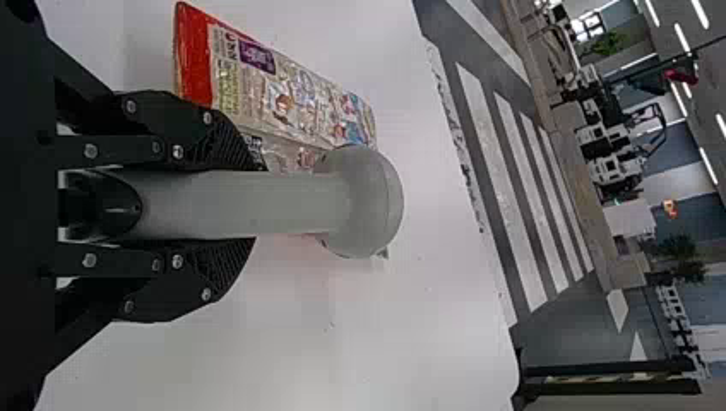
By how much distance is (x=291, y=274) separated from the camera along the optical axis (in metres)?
0.308

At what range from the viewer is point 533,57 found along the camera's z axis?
6364mm

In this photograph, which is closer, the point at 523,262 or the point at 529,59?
the point at 523,262

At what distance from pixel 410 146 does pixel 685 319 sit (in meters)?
15.236

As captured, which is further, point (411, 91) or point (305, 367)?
point (411, 91)

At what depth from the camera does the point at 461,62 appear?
3523 millimetres

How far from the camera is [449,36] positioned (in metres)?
3.490

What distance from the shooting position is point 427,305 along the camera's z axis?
0.444m

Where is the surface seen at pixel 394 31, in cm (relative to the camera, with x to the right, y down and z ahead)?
(4.3, -28.7, 61.6)

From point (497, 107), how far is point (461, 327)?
3.964 m

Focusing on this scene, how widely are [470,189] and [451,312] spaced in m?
2.326

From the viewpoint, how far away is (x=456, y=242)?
55.2 centimetres

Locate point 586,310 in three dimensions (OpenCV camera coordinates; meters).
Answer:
(2.558, 1.259, 4.343)

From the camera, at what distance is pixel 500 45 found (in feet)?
17.213

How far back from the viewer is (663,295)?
1188.4 centimetres

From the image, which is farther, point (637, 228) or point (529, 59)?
point (637, 228)

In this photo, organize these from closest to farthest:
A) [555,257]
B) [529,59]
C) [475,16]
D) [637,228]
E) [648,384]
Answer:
[648,384] < [555,257] < [475,16] < [529,59] < [637,228]

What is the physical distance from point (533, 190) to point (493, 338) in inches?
154.72

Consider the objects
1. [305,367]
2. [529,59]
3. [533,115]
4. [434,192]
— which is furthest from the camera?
[529,59]

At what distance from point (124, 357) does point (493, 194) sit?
10.171 ft

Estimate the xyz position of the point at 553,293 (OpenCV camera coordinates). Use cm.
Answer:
(176.5, 85.7, 353.0)

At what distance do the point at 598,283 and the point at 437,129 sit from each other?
5.941 meters

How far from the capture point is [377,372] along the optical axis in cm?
34.8
